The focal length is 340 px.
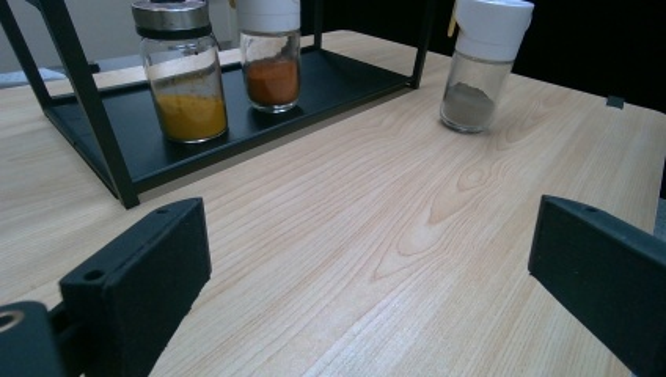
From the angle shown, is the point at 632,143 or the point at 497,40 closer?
the point at 497,40

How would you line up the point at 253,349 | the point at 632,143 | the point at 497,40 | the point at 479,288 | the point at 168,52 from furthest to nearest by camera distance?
the point at 632,143, the point at 497,40, the point at 168,52, the point at 479,288, the point at 253,349

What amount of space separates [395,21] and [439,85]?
0.565m

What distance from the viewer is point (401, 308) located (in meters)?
0.209

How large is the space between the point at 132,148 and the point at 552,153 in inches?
17.69

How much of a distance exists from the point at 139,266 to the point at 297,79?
0.360 m

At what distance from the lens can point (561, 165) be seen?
0.370 m

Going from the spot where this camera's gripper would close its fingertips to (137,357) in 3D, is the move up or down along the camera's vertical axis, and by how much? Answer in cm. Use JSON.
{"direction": "down", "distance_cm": 2.5}

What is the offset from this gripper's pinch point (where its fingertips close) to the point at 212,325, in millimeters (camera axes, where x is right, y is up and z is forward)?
(-77, -69, 76)

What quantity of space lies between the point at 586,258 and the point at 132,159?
1.105 ft

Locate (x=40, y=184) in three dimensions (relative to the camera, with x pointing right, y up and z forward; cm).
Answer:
(-24.1, 0.4, 27.8)

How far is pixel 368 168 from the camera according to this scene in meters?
0.339

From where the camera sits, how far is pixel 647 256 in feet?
0.208

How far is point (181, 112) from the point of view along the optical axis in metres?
0.313

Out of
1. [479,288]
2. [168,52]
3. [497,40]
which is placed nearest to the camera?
[479,288]

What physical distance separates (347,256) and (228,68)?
14.96 inches

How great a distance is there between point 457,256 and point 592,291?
0.179 meters

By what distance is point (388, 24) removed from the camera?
1.033 meters

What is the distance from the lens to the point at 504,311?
21.2cm

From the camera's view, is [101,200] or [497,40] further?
[497,40]

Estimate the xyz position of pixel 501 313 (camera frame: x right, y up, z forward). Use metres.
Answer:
(0.105, -0.077, 0.211)

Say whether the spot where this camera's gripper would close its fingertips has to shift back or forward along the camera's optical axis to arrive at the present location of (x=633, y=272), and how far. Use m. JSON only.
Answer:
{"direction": "back", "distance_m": 0.048}

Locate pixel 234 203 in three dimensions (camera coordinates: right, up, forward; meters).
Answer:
(-0.081, -0.012, 0.280)

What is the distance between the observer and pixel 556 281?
3.38 inches

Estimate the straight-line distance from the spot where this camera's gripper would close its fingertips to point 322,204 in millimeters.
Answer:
174

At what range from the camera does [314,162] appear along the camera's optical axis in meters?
0.342

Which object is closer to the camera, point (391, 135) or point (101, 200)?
point (101, 200)
